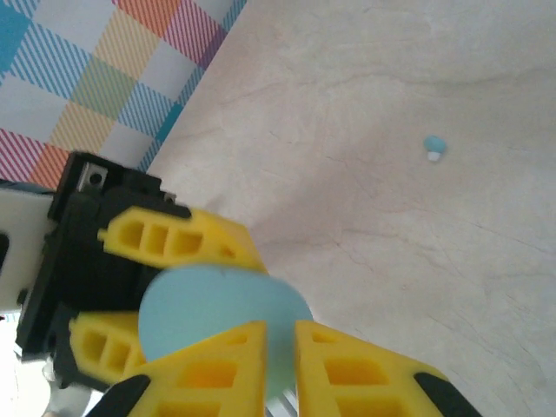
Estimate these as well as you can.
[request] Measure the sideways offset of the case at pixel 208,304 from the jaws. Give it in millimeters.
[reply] left 22
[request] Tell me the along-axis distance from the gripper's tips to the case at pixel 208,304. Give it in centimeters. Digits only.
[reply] 1.7
